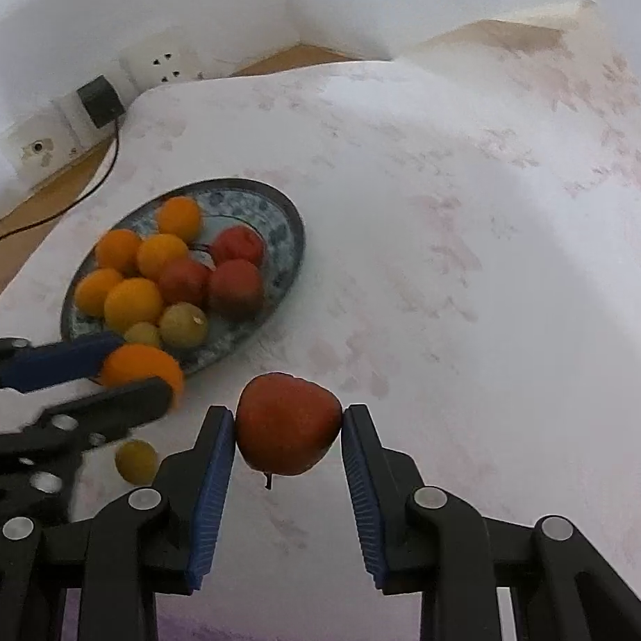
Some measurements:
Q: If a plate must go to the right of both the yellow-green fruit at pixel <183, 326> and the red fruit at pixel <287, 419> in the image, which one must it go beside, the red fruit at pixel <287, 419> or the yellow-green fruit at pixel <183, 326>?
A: the red fruit
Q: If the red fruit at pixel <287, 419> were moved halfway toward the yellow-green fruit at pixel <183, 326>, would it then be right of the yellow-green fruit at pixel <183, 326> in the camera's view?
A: yes
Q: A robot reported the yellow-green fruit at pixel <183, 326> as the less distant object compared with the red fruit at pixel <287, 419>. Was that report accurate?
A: no
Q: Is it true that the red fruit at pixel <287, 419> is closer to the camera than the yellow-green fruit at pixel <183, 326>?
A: yes
